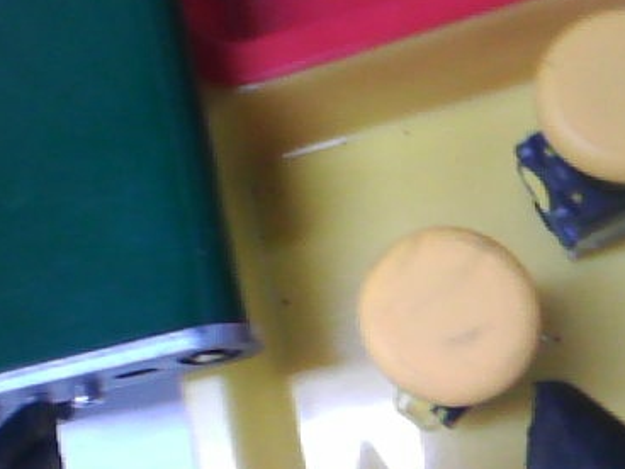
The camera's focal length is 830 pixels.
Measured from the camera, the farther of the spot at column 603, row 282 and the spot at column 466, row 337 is the spot at column 603, row 282.
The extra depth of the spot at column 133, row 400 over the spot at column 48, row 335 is 6.7 cm.
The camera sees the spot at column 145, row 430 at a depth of 26.9 cm.
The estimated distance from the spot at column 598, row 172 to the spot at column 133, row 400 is 16.4 cm.
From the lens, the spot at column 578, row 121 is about 18.5 cm away.
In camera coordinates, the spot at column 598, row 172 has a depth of 18.4 cm.
